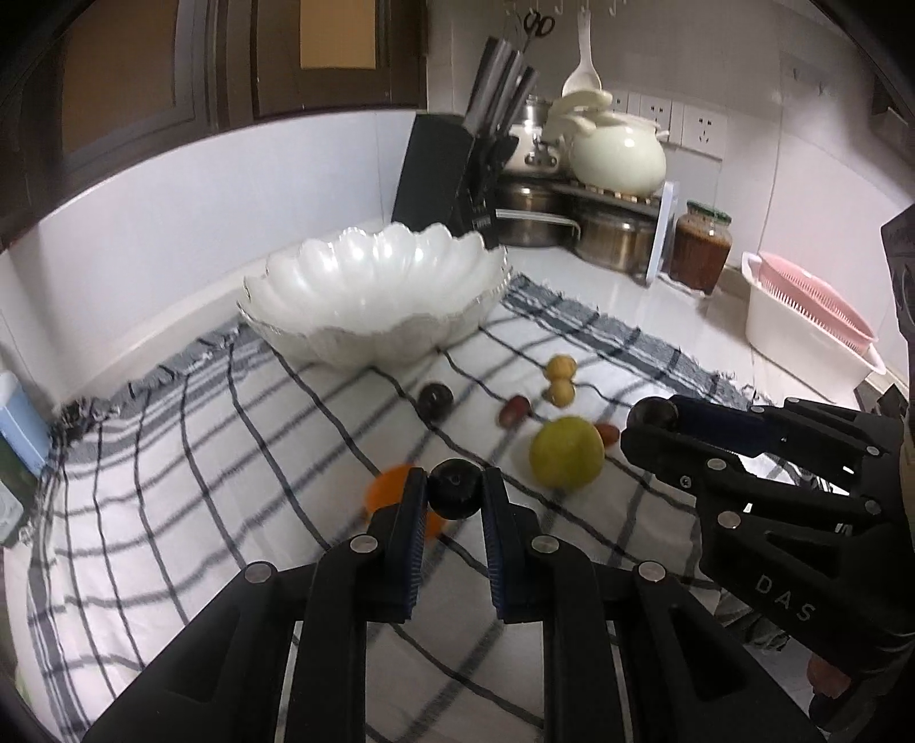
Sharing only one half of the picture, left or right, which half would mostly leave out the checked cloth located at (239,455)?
Right.
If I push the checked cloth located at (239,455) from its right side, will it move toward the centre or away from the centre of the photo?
Away from the centre.
